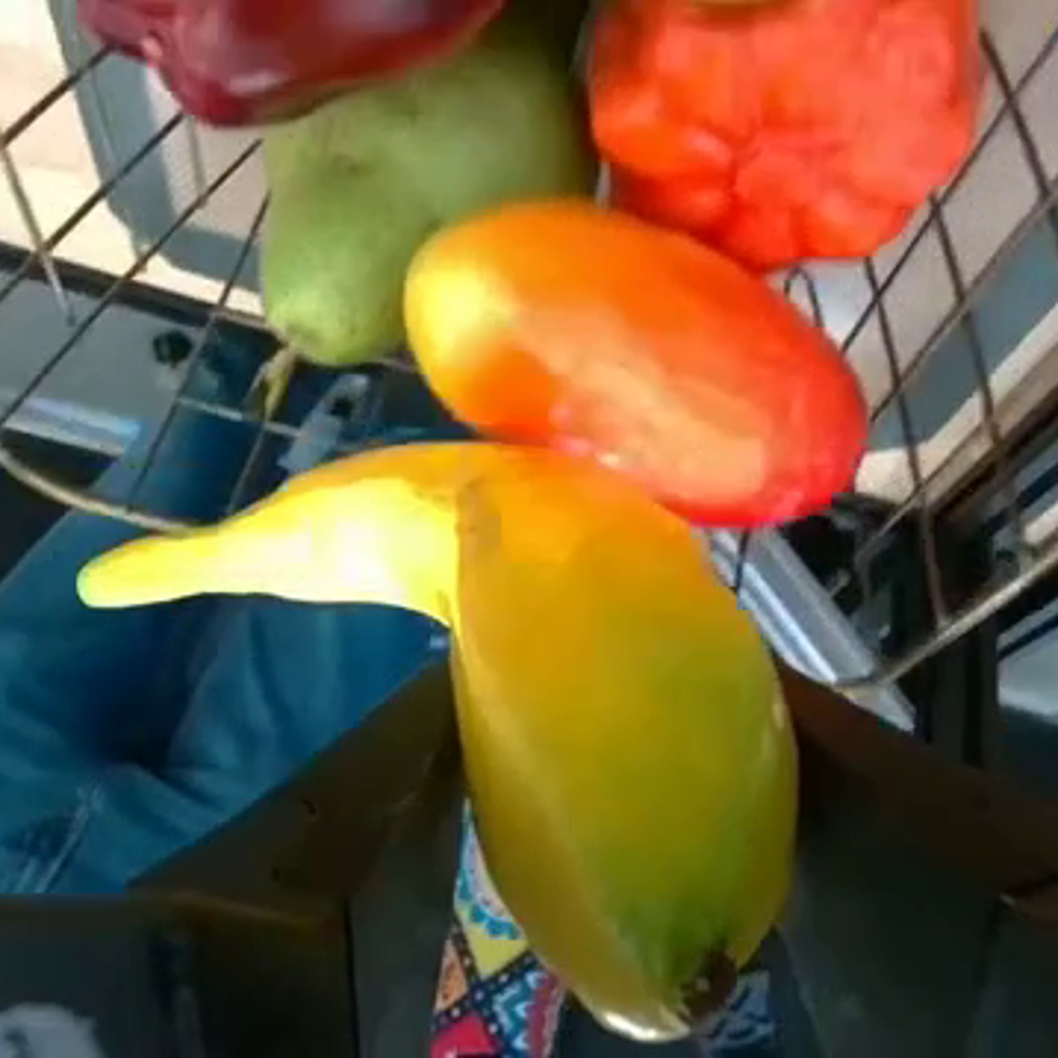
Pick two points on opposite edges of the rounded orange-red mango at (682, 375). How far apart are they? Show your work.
True size ≈ 10.1 cm
Edge pixels: (414, 264), (863, 451)
Size in the image = sqrt((863 - 414)^2 + (451 - 264)^2) = 486 px
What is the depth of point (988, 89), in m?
0.219
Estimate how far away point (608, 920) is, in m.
0.074
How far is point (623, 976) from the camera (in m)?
0.074
